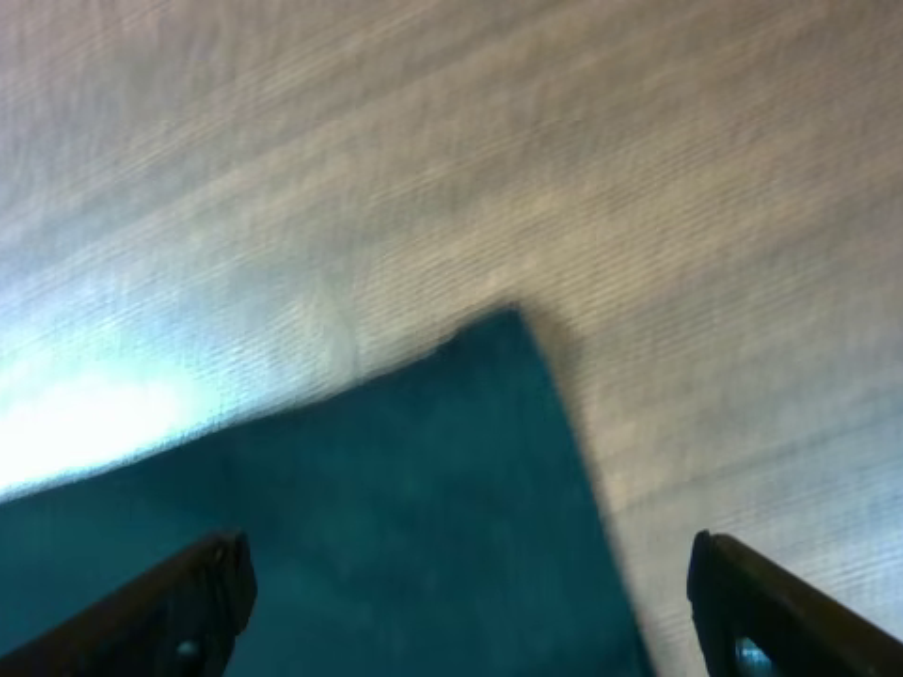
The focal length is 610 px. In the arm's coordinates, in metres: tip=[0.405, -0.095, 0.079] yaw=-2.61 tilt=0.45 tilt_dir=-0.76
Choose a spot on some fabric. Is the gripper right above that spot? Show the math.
Fabric: at (403, 491)
Going straight down, the gripper lands at: (510, 451)
Gap right in the picture ≈ -0.034 m
Gap up in the picture ≈ -0.014 m
Picture right, in the arm's axes = (cos(yaw), sin(yaw)) = (cos(-2.61), sin(-2.61)) = (-0.862, -0.507)
Picture up, in the arm's axes = (-sin(yaw), cos(yaw)) = (0.507, -0.862)
Move = gap right * picture right + gap up * picture up = -0.034 * (-0.862, -0.507) + (-0.014) * (0.507, -0.862) = (0.022, 0.029) m
Goal = tip + move = (0.405, -0.095) + (0.022, 0.029) = (0.427, -0.066) m
Distance to move = sqrt(0.022^2 + 0.029^2) = 0.036 m
Lined up (within 0.02 m)? 0.036 >= 0.02, so no
